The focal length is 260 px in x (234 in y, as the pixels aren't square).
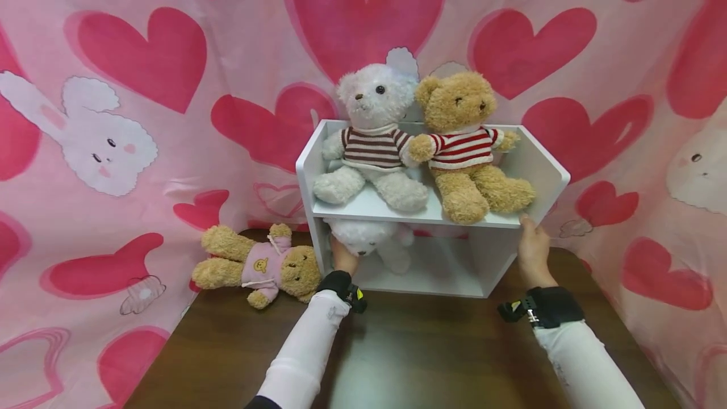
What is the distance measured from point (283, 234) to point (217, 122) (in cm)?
31.4

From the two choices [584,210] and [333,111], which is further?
[584,210]

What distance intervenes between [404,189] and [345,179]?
0.351ft

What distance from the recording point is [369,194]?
1.678ft

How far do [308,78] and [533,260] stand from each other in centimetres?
51.8

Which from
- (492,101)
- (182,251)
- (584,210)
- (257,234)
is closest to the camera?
(492,101)

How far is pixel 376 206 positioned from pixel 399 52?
0.983 ft

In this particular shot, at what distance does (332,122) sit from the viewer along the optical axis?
55.0cm

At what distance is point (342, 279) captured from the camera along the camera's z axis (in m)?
0.491

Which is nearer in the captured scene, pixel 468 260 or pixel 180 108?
pixel 180 108

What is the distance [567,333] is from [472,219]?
0.664ft

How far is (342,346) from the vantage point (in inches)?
21.97

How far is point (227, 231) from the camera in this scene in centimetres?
60.7

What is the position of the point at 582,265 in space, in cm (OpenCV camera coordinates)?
(59.3, 18.6, 71.4)

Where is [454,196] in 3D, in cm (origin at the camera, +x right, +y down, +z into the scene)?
(14.7, -1.2, 42.8)

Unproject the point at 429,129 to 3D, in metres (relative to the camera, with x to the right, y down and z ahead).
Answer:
(0.119, -0.149, 0.478)

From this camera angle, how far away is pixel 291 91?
1.644 feet

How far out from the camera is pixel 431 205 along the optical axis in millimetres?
485

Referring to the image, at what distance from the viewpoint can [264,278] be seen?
611mm

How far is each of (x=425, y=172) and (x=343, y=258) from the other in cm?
26.3

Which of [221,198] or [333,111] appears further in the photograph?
[221,198]

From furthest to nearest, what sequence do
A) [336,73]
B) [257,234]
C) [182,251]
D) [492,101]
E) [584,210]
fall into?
[257,234], [584,210], [182,251], [336,73], [492,101]

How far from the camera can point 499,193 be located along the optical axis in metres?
0.447
